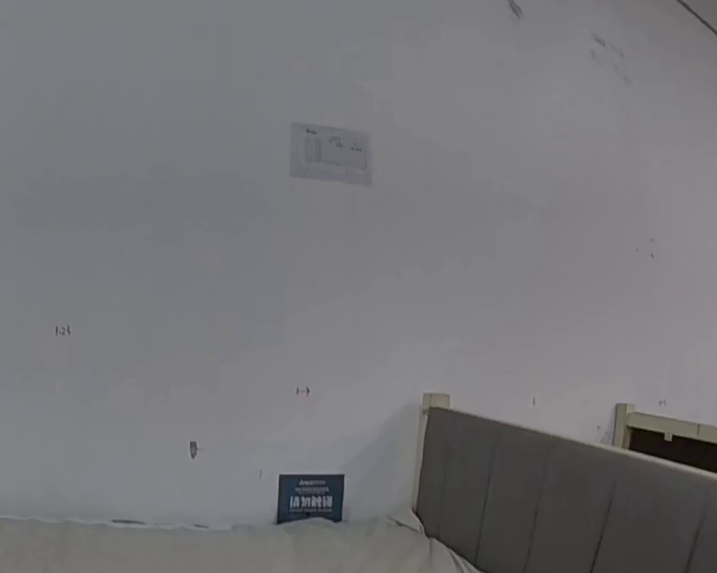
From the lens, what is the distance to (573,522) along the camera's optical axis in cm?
63.6

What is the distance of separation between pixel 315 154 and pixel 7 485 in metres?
1.190

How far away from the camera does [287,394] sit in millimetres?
1165

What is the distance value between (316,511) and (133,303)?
0.714m

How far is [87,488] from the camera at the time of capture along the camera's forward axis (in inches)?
37.38

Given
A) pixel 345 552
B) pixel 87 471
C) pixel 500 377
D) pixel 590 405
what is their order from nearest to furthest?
pixel 345 552, pixel 87 471, pixel 500 377, pixel 590 405

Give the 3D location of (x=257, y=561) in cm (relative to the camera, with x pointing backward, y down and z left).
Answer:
(-80.2, 53.1, 17.9)

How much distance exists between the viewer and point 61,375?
97.4 cm

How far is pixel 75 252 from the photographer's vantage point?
1030mm

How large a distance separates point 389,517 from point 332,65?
1.264m

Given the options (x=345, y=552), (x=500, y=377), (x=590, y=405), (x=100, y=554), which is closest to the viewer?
(x=100, y=554)

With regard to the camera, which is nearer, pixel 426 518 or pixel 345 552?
pixel 345 552

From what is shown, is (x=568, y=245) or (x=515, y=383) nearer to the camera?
(x=515, y=383)

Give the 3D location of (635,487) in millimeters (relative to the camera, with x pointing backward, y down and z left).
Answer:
(-552, 237, -391)

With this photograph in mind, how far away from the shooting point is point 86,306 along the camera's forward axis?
1.020 metres

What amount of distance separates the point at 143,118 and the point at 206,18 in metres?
0.382

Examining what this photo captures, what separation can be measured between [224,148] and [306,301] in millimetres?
453

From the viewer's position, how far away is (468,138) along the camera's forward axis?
147.0 cm

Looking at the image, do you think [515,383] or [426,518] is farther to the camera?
[515,383]

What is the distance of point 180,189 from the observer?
3.752 ft

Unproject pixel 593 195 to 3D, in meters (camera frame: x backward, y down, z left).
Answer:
(-1.637, -0.356, -0.858)

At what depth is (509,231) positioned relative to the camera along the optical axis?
57.87 inches

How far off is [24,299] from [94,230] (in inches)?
9.78
